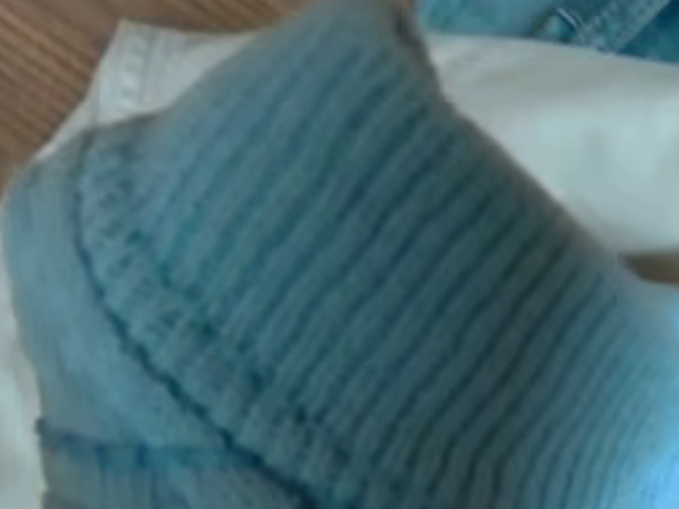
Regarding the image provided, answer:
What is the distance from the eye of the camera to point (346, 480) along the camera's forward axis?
66 millimetres

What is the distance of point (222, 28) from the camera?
302 mm

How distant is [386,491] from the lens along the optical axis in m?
0.065

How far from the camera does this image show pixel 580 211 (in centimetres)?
19.9

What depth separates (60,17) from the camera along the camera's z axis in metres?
0.312

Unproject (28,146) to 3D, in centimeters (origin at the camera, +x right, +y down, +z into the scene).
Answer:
(-10.1, -3.5, 30.7)

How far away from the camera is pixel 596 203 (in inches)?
7.80

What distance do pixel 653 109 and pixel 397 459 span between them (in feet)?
0.511

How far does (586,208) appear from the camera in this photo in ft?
0.652

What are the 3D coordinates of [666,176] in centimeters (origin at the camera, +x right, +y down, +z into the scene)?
(7.4, -1.8, 19.3)

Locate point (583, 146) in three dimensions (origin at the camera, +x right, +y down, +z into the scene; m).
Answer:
(0.057, -0.025, 0.200)

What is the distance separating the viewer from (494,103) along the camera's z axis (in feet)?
0.692

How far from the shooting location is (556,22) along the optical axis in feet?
0.820
